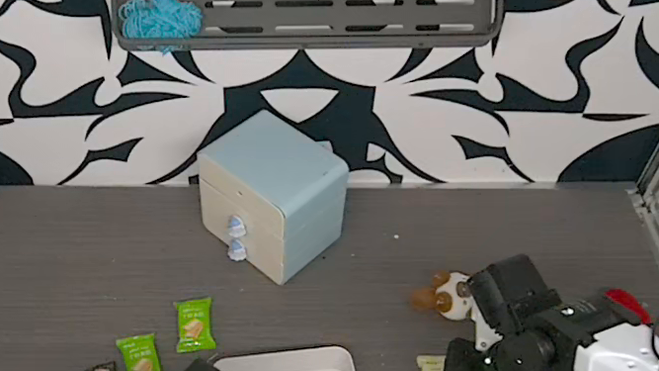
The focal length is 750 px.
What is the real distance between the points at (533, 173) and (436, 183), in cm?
16.5
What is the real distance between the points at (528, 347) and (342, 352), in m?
0.35
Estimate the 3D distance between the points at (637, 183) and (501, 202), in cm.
24.3
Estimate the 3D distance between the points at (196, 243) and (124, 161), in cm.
19.9
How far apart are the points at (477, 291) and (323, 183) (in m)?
0.34
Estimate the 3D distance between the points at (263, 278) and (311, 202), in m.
0.17
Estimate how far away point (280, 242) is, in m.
1.02
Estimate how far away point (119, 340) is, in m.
1.02
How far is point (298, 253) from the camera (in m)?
1.04
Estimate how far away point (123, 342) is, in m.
1.02
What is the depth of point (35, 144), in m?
1.20
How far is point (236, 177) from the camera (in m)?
1.02
